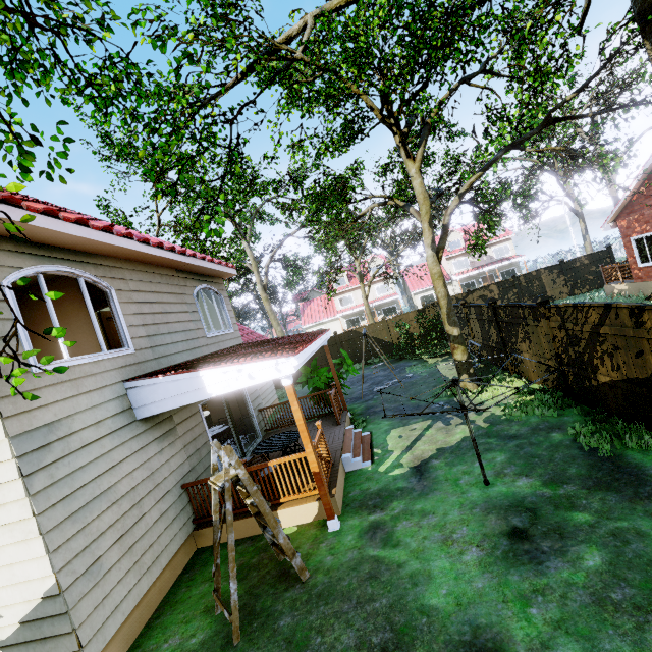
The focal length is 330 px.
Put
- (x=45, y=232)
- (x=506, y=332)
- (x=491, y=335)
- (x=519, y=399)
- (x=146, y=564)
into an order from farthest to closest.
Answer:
(x=491, y=335)
(x=506, y=332)
(x=519, y=399)
(x=146, y=564)
(x=45, y=232)

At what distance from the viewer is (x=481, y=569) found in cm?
409

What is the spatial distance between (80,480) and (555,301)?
2472 centimetres

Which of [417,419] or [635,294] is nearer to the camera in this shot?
[417,419]

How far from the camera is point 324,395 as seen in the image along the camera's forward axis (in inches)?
457

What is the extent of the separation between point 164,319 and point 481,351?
38.1 feet

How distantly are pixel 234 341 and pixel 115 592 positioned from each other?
24.0 feet

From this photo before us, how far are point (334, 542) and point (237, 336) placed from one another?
767 cm

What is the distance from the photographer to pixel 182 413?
288 inches

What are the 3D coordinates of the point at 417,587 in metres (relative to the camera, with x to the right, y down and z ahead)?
(1.16, 3.31, 4.13)

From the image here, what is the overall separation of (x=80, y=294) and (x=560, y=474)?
977cm

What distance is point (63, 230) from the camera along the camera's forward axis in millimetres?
5055

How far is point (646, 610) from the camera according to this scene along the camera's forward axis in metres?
3.13

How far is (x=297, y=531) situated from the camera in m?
6.02

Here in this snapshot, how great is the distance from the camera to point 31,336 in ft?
23.7

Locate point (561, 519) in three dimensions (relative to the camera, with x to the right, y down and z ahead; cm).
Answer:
(323, 265, 447)

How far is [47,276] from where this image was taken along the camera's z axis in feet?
22.5

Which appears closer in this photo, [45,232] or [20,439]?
[20,439]

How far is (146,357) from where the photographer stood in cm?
670

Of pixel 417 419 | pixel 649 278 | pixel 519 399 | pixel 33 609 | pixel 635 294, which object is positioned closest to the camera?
pixel 33 609

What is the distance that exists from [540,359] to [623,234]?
11.8m

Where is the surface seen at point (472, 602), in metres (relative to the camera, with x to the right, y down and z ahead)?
(1.67, 3.16, 3.73)

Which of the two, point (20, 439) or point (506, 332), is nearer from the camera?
point (20, 439)
